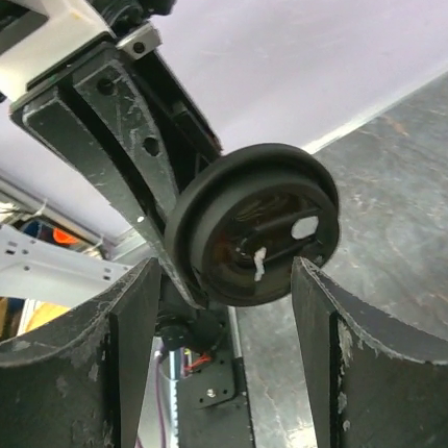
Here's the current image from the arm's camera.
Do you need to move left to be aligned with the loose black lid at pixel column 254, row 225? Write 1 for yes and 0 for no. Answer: 0
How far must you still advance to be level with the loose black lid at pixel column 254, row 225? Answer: 3.5 cm
